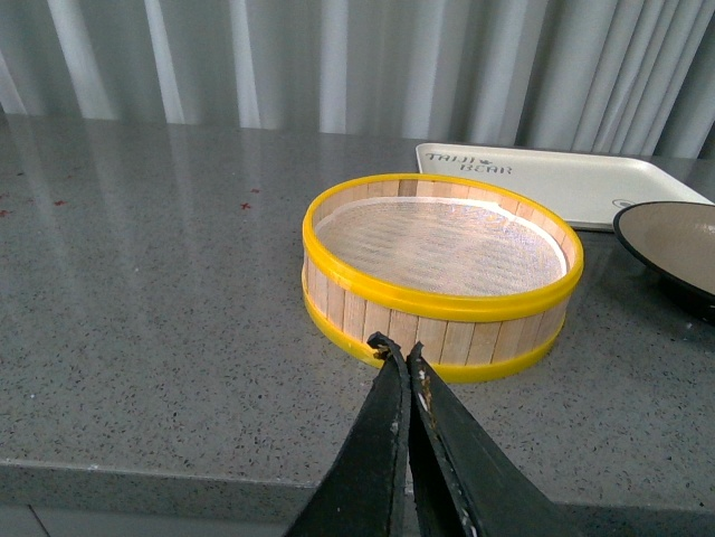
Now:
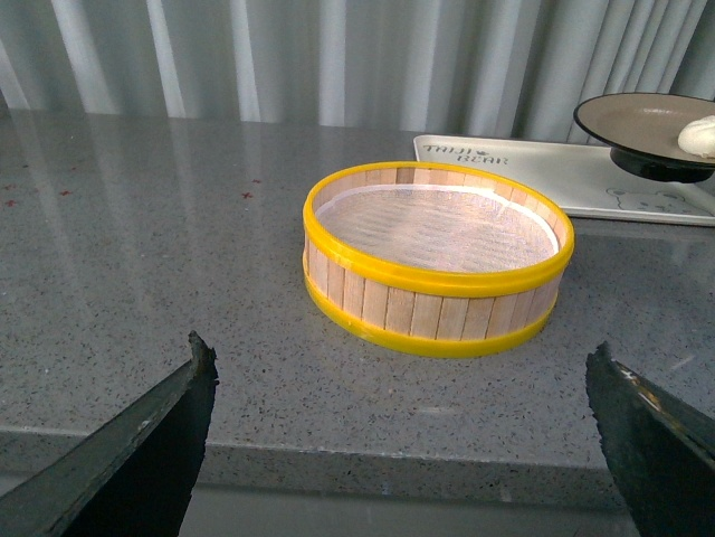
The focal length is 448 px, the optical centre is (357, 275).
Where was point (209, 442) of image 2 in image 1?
[201, 476]
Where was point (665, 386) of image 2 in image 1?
[679, 415]
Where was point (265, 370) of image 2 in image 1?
[261, 396]
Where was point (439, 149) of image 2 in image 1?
[442, 157]
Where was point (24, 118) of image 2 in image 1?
[21, 123]
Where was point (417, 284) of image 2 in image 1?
[420, 308]
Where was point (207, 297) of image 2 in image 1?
[202, 315]
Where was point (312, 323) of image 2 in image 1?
[310, 345]
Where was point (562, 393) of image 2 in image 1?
[571, 422]
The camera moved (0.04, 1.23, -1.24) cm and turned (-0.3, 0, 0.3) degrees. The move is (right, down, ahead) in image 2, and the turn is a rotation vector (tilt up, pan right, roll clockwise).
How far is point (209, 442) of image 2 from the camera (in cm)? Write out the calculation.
Match in image 1: (201, 476)
Lens distortion: small
With the camera's turn undone = (201, 476) rotated by (0.3, 0, -0.3) degrees = (202, 474)
Shift in y = 474 - 442 = 32 px
Pixels from centre = 474 - 275 = 199 px
Depth = (focal length * move down - pixels from centre * move ahead) / shift = (448 * 1.23 - 199 * (-1.24)) / 32 = (551.04 - (-246.76)) / 32 = 797.8 / 32 = 24.9 cm
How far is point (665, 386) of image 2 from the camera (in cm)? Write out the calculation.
Match in image 1: (679, 415)
Lens distortion: small
With the camera's turn undone = (679, 415) rotated by (0.3, 0, -0.3) degrees = (679, 411)
Shift in y = 411 - 386 = 25 px
Pixels from centre = 411 - 275 = 136 px
Depth = (focal length * move down - pixels from centre * move ahead) / shift = (448 * 1.23 - 136 * (-1.24)) / 25 = (551.04 - (-168.64)) / 25 = 719.68 / 25 = 28.8 cm
